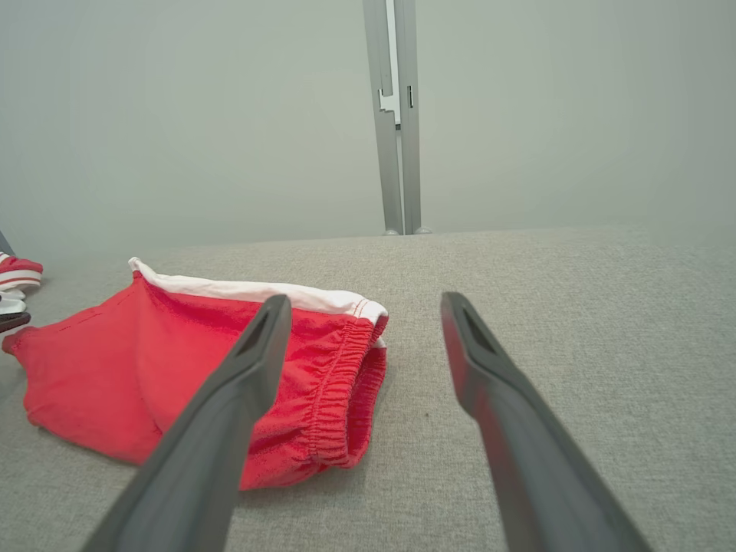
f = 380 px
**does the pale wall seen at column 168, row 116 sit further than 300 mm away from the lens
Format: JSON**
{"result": true}

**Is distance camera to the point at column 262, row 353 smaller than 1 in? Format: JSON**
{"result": false}

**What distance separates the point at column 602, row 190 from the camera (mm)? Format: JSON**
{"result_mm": 702}

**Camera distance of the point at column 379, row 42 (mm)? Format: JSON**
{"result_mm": 616}

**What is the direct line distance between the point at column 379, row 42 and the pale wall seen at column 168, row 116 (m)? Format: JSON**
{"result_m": 0.424}

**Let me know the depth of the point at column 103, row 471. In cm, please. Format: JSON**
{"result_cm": 22.1}

